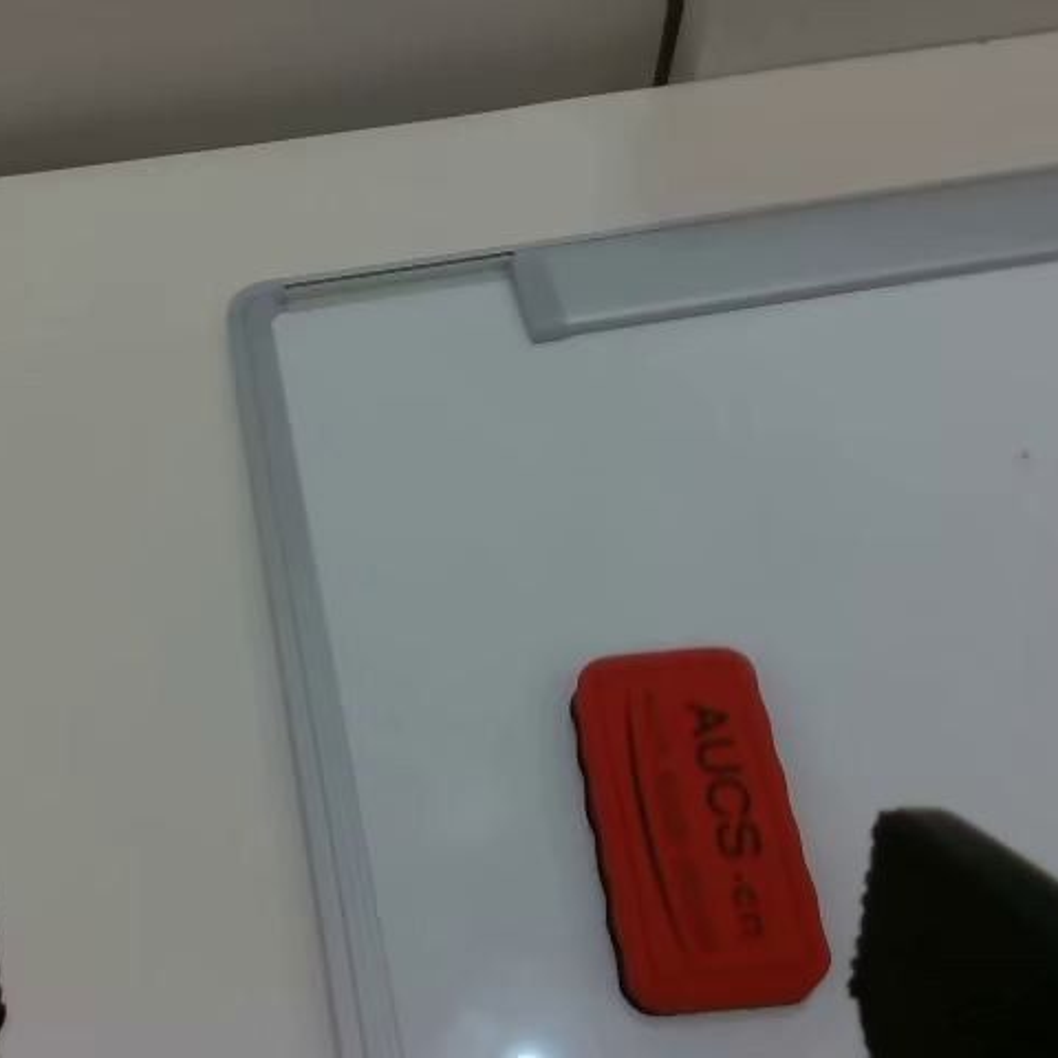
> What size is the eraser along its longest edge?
4.0 inches
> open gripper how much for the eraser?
2.2 inches
